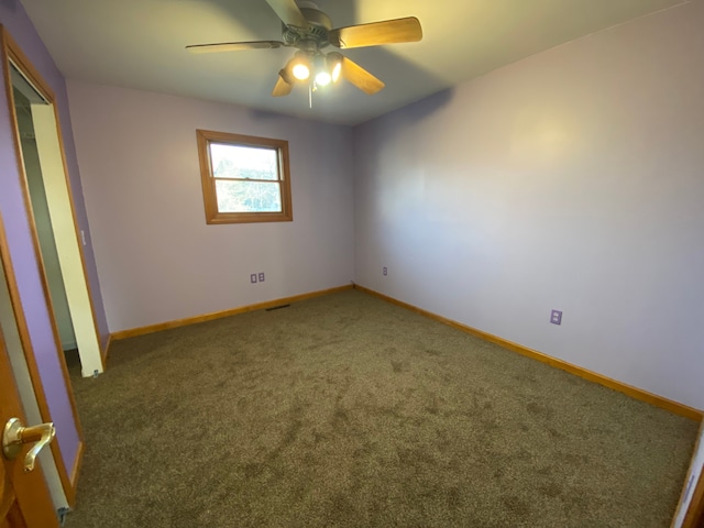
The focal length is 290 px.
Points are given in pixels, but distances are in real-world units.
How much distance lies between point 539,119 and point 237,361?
3.07 m

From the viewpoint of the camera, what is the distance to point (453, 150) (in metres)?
2.77

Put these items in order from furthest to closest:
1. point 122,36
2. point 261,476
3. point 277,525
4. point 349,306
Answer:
1. point 349,306
2. point 122,36
3. point 261,476
4. point 277,525

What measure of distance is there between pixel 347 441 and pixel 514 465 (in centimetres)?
85

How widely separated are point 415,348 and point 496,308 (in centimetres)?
84

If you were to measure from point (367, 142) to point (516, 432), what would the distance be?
3.41 meters

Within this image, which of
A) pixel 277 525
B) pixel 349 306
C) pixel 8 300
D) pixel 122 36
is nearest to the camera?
pixel 8 300

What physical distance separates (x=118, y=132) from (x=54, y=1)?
1.26m

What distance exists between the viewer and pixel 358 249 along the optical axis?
14.0ft

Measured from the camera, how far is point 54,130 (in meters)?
1.90

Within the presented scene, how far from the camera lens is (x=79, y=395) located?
2004mm

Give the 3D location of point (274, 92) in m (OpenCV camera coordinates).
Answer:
(-0.57, -1.25, 2.10)

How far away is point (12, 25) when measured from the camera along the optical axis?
1.41 m

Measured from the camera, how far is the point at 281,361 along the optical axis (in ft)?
7.90

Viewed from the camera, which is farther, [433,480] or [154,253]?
[154,253]

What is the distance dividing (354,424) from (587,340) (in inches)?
71.5

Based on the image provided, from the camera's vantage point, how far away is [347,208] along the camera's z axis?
4.15 m

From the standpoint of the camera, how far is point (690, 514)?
67cm

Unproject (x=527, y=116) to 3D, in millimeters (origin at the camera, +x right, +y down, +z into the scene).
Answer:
(1366, -1152, 2236)

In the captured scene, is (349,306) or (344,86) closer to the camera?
(344,86)

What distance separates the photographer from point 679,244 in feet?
5.60

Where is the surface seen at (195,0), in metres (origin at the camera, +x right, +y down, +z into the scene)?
(-0.83, -1.39, 1.51)

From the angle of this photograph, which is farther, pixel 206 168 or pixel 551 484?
pixel 206 168
